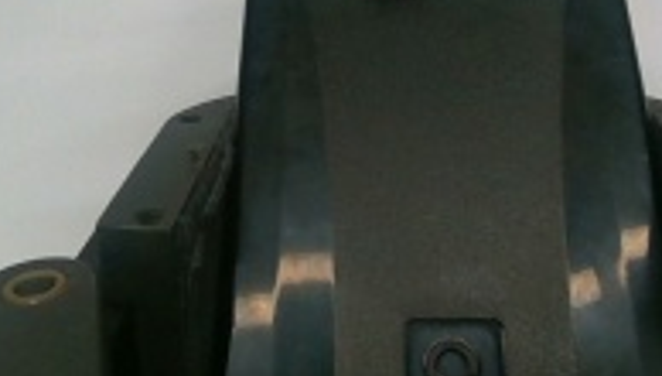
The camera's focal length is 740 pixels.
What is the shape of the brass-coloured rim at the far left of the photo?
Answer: A ring
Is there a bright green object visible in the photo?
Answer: No, there is no bright green object visible in the photo.
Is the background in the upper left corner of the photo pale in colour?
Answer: Yes, the background in the upper left corner is pale.
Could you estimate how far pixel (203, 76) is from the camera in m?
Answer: It's 0.128 meters away.
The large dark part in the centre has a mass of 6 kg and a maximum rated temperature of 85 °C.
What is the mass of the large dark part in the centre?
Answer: 6 kg
